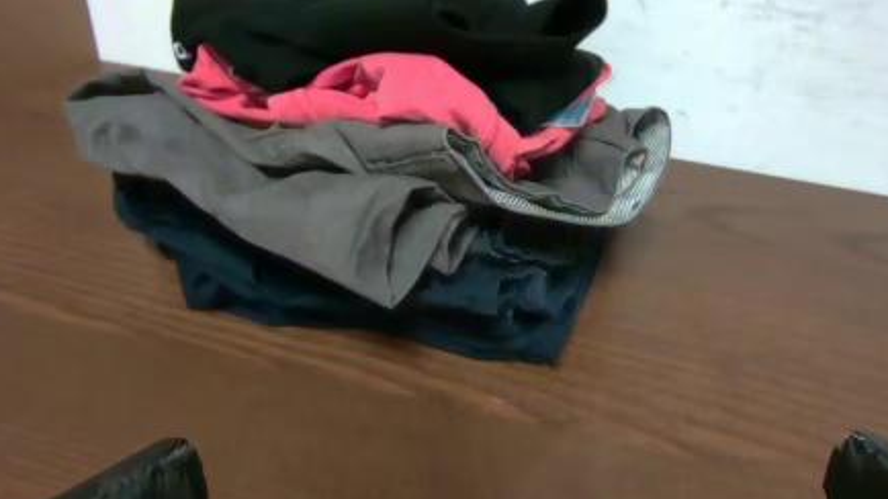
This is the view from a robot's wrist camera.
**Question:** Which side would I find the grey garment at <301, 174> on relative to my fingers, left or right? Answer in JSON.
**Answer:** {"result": "left"}

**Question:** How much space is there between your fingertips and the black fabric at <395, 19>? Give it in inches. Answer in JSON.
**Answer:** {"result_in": 10.4}

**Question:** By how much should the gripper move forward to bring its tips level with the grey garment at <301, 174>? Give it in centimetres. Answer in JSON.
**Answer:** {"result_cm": 20.1}

